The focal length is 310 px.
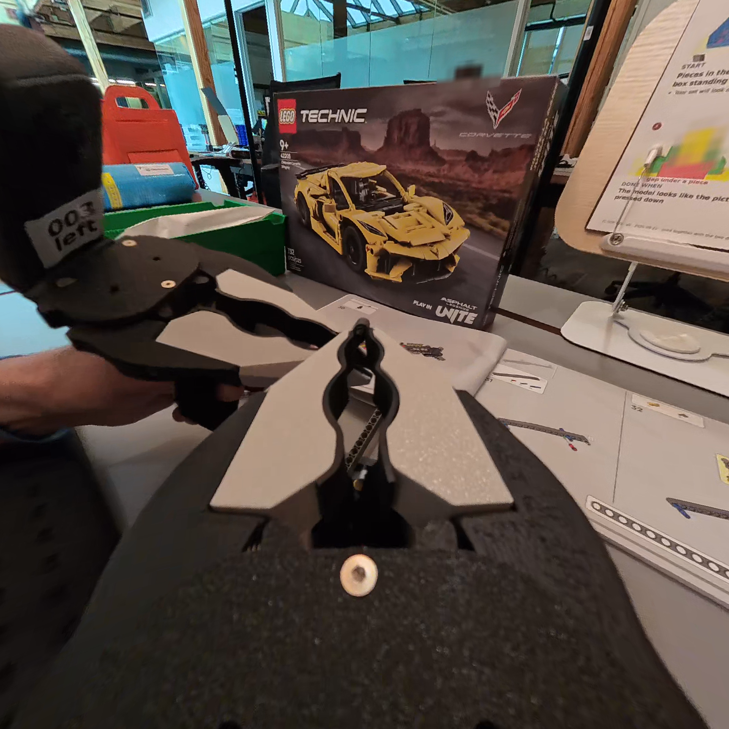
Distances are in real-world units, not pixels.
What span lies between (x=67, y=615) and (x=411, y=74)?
5.089 meters

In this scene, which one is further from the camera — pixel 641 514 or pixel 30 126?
pixel 641 514

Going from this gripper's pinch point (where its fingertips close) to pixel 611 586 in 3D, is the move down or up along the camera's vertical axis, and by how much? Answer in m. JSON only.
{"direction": "down", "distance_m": 0.053}

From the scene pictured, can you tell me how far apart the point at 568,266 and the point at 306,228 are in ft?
9.270

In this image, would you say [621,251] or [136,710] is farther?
[621,251]

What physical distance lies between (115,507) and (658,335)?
2.050ft

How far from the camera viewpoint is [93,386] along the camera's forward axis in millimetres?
176

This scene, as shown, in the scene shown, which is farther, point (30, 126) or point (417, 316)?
point (417, 316)

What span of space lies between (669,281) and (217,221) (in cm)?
239.9

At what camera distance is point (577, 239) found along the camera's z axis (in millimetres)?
360

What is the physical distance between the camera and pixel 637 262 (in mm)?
331

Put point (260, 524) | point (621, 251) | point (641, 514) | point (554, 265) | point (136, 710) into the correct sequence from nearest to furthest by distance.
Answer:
point (136, 710)
point (260, 524)
point (641, 514)
point (621, 251)
point (554, 265)

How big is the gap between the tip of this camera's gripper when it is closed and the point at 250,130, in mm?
3028

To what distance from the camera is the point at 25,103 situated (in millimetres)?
96

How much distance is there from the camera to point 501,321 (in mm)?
457

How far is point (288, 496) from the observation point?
65 millimetres

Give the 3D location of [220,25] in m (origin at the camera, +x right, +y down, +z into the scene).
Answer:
(-2.127, -5.002, 4.514)

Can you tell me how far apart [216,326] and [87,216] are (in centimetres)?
8.1

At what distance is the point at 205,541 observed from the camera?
58 mm

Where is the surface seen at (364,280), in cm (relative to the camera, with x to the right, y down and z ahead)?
(0.0, -13.5, 49.0)

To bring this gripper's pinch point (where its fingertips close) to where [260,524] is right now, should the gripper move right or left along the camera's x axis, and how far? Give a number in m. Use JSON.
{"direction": "left", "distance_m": 0.020}

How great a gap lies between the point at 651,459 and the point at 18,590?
0.446 m

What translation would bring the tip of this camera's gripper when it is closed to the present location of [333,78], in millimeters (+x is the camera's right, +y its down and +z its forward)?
(-123, -1127, 1068)

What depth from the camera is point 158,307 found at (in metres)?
0.149

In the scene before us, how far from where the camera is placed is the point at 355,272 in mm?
493

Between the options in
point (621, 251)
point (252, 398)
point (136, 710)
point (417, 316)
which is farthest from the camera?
point (417, 316)

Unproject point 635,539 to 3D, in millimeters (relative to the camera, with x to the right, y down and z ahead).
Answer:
(186, 120, 210)
